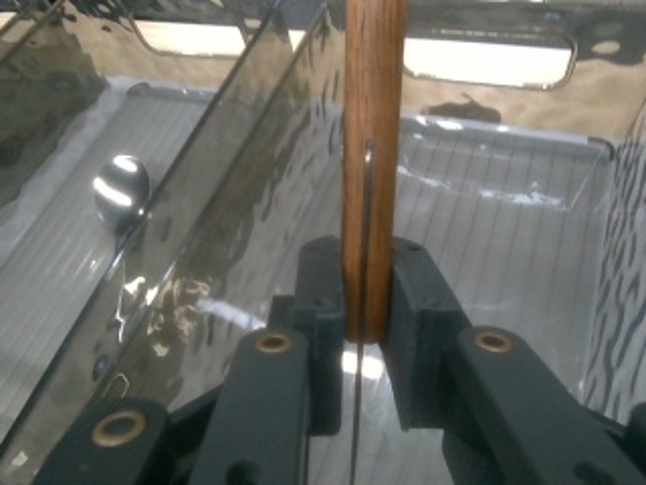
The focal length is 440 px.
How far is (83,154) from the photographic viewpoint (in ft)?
1.02

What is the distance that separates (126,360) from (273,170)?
4.09 inches

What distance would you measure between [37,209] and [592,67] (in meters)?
0.33

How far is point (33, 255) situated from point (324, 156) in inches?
7.49

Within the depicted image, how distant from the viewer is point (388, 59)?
79 millimetres

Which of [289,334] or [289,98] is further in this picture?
[289,98]

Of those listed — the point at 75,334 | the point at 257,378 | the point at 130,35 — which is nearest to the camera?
the point at 257,378

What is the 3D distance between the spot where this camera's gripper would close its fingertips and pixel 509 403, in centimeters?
6.0

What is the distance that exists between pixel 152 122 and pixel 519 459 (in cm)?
32.1

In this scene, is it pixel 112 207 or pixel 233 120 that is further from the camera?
pixel 112 207

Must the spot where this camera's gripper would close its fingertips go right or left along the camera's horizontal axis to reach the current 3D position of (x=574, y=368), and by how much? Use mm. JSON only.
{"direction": "right", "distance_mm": 98}

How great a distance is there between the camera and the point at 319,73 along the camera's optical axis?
0.23 meters

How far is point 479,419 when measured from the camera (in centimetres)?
6.1

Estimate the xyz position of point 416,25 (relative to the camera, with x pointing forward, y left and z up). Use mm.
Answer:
(215, -46, 107)

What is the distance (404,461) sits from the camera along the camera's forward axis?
0.18m

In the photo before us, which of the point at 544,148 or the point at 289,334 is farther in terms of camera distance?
the point at 544,148

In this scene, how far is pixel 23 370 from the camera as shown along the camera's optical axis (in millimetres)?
230

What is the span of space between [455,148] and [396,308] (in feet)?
0.62

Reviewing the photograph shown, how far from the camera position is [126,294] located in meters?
0.17

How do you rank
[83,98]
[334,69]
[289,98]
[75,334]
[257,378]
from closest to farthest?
[257,378], [75,334], [289,98], [334,69], [83,98]

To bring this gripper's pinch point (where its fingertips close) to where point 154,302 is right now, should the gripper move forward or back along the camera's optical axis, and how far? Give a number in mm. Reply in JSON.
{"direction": "forward", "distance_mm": 38}

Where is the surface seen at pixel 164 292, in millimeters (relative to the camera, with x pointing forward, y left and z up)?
(154, 56, -17)

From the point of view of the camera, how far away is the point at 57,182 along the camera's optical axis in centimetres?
29.6

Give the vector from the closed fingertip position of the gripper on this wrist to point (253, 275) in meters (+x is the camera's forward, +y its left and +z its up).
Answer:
(0.094, 0.041, -0.009)

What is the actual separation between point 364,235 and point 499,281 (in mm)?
144

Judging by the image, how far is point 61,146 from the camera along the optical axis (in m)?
0.30

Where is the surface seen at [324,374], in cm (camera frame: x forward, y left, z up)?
(7.6, 0.0, -2.3)
